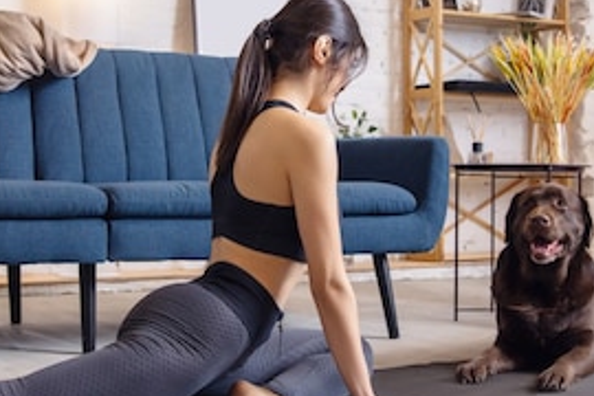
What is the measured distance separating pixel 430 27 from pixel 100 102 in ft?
8.08

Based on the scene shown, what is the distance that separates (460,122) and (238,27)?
4.81 feet

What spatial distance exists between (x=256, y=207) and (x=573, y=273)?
101cm

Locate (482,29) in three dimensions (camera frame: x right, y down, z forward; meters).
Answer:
(1.04, -0.95, 5.94)

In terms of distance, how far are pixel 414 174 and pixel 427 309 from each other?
0.89 metres

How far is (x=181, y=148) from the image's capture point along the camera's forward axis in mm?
3694

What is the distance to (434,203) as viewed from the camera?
11.1ft

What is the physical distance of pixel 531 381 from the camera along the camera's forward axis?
8.12 ft

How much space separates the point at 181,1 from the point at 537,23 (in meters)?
2.03

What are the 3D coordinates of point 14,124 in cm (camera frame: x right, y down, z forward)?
(-93, -24, 346)

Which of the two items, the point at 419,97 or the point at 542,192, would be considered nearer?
the point at 542,192

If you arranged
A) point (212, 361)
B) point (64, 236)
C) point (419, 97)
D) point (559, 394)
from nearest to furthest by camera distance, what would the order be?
point (212, 361)
point (559, 394)
point (64, 236)
point (419, 97)

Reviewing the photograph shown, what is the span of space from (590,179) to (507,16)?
1107mm

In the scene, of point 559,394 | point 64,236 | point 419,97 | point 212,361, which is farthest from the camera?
point 419,97

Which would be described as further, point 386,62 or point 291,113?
point 386,62

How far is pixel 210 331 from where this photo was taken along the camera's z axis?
1.81m

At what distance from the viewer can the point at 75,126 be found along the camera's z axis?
3555 millimetres

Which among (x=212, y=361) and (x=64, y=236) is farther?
(x=64, y=236)

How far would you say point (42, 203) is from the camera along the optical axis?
2.79m

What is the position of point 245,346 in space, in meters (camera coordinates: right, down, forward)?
(-0.09, 0.26, 1.86)

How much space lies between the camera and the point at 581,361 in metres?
2.45

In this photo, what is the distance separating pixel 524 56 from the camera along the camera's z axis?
4.70 metres

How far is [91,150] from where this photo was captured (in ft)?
11.6
